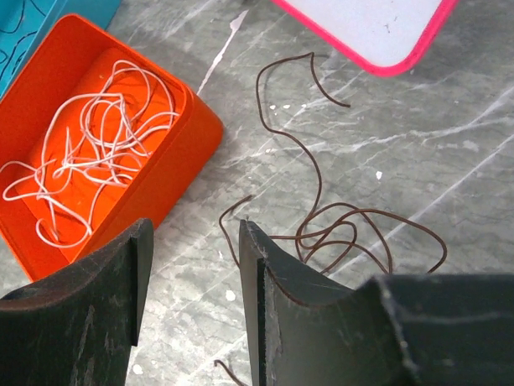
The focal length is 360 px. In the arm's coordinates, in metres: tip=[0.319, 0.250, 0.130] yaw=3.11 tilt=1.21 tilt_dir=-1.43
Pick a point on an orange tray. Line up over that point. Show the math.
Orange tray: at (65, 71)
Spot straight below the gripper: (273, 257)
Offset right in the picture ≈ -0.193 m
Offset up in the picture ≈ 0.185 m
Picture right, in the arm's axes = (cos(yaw), sin(yaw)) = (cos(3.11), sin(3.11)) = (-1.000, 0.032)
Picture up, in the arm's axes = (-sin(yaw), cos(yaw)) = (-0.032, -1.000)
Move = offset right × picture right + offset up × picture up = -0.193 × (-1.000, 0.032) + 0.185 × (-0.032, -1.000) = (0.187, -0.191) m
New position = tip + move = (0.319, 0.250) + (0.187, -0.191) = (0.506, 0.059) m
Distance to move = √(0.187² + (-0.191)²) = 0.267 m
Lined up before the move (within 0.02 m)? 0.267 ≥ 0.02, so no
